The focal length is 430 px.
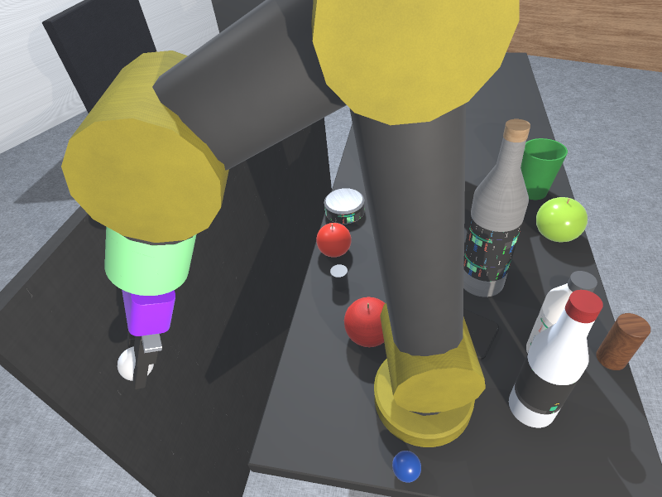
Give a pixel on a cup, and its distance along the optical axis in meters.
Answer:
(541, 169), 0.841 meters

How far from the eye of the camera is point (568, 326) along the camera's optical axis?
450 mm

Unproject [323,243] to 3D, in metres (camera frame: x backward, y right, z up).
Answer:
(-0.798, -0.015, 0.010)

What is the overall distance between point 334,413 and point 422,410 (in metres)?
0.148

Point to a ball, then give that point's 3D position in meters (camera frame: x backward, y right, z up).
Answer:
(406,466), at (-0.522, 0.092, -0.264)

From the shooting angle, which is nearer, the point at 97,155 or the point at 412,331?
the point at 97,155

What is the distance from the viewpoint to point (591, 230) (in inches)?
68.13

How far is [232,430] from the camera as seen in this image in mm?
1048

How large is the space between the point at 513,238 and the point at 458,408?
0.262 metres

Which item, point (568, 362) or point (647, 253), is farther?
point (647, 253)

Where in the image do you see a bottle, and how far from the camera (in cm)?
(554, 362), 47.8 cm

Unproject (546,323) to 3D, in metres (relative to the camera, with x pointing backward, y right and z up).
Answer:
(-0.583, 0.291, -0.101)

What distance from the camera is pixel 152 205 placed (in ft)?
1.005

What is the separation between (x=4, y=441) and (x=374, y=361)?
1.308 meters

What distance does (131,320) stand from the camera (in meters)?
0.399

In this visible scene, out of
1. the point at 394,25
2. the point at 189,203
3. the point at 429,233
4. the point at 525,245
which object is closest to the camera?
the point at 394,25

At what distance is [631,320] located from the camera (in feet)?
1.903

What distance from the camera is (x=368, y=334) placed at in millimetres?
639

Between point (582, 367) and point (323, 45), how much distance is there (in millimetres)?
449

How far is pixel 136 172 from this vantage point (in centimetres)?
28.7

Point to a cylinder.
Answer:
(623, 341)
